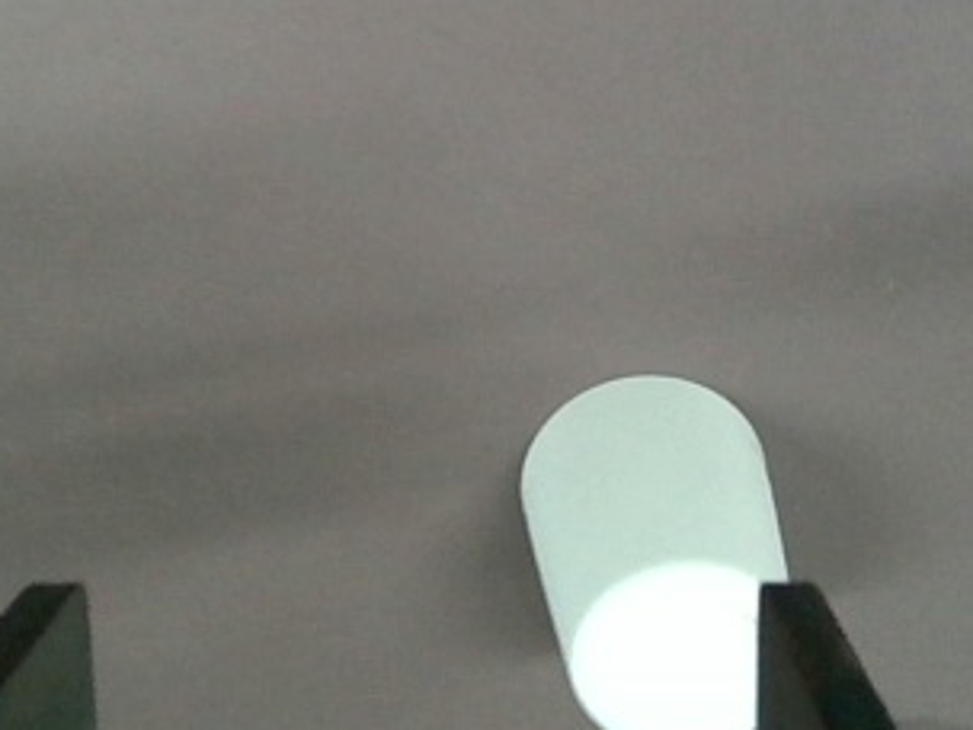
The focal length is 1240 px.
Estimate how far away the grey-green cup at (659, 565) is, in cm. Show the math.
Physical size ≈ 6.3 cm
Endpoints: (541, 590), (783, 541)
Size in the image = √((783 - 541)² + (590 - 541)²) = 247 px
Distance from the camera = focal length × physical size / size in the image = 1240 × 6.3 / 247 = 31.6 cm
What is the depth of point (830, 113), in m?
0.338
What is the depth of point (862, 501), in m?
0.380
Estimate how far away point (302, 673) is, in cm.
39.5
